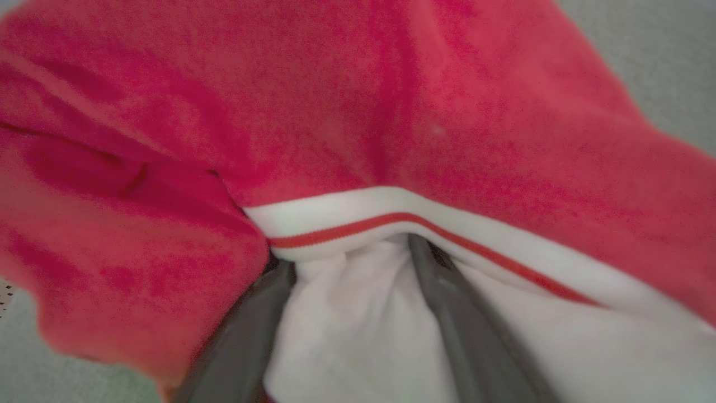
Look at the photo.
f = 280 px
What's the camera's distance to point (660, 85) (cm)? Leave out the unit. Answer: 11.2
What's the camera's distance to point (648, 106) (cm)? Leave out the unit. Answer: 11.0
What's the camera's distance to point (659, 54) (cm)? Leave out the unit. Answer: 11.5
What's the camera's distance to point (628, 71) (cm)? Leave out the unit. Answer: 11.3
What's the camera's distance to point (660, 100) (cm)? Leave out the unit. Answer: 11.1
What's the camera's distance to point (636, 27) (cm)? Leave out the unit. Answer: 11.9
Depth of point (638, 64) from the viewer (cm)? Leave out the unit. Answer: 11.4
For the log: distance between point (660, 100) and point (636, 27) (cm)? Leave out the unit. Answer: 3.8
